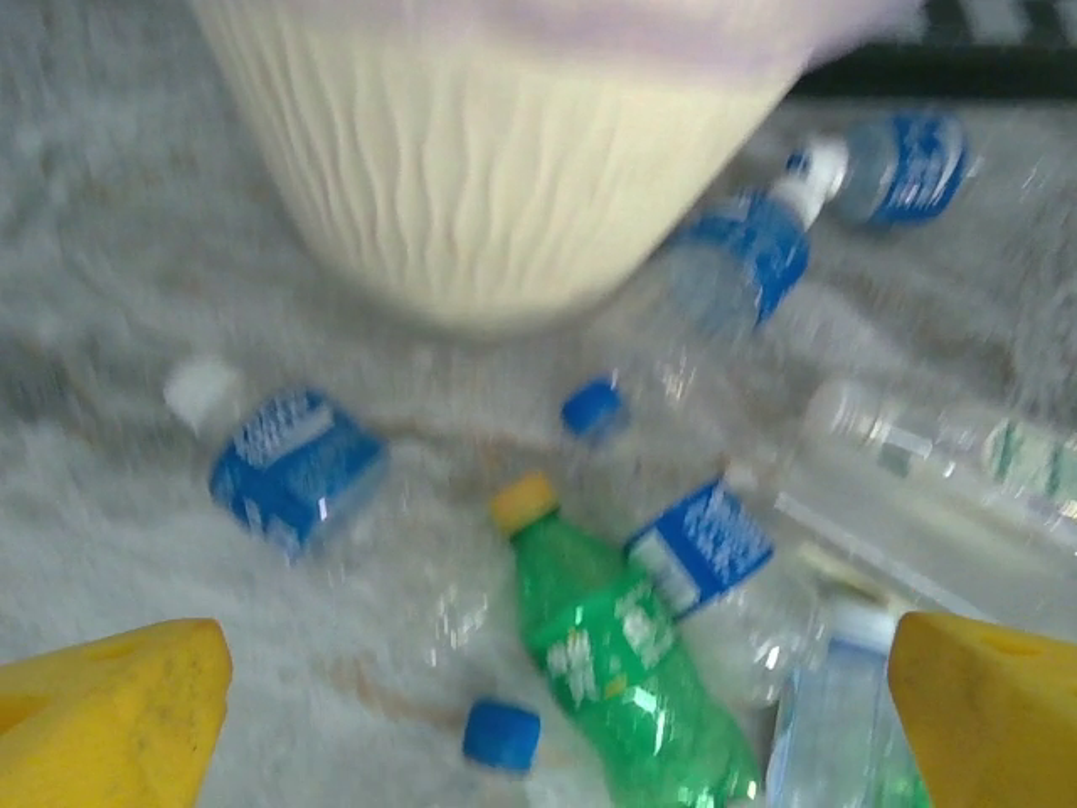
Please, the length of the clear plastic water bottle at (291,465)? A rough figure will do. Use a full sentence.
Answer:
End to end, the clear plastic water bottle at (291,465) spans about 10 centimeters.
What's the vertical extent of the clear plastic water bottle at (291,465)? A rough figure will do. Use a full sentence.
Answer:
As it sits, the clear plastic water bottle at (291,465) is 6 centimeters tall.
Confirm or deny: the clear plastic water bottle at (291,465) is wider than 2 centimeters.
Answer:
yes
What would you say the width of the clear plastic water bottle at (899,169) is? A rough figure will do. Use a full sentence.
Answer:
The clear plastic water bottle at (899,169) has a width of 8 centimeters.
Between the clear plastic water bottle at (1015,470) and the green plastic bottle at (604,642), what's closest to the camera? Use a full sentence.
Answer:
Between the clear plastic water bottle at (1015,470) and the green plastic bottle at (604,642), the one closer to the camera is the green plastic bottle.
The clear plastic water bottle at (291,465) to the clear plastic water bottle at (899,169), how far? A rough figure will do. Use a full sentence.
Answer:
Measured in 3D, the distance from the clear plastic water bottle at (291,465) to the clear plastic water bottle at (899,169) is 35 centimeters.
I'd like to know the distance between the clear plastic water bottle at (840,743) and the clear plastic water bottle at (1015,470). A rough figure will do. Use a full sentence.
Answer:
A straight line from the clear plastic water bottle at (840,743) to the clear plastic water bottle at (1015,470) would be 16 centimeters long.
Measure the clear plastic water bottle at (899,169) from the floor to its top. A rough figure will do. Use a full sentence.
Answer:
As it sits, the clear plastic water bottle at (899,169) is 6 centimeters tall.
